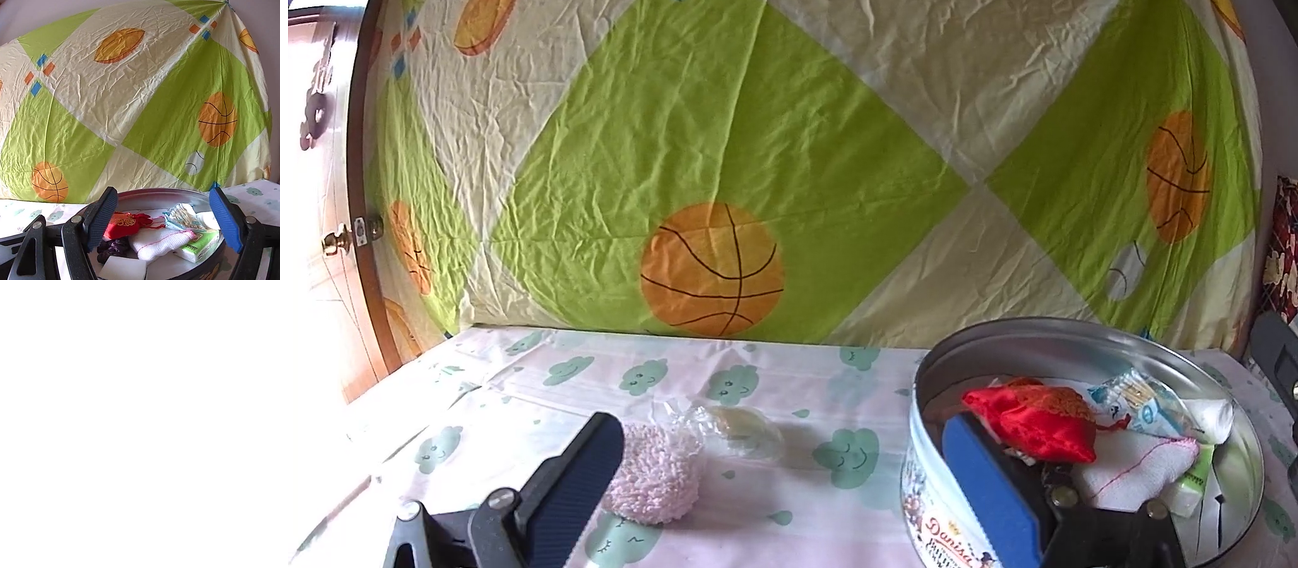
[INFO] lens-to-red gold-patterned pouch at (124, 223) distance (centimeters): 20.8
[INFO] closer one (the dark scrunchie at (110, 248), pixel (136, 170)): dark scrunchie at (110, 248)
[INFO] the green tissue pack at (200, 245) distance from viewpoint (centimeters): 15.7
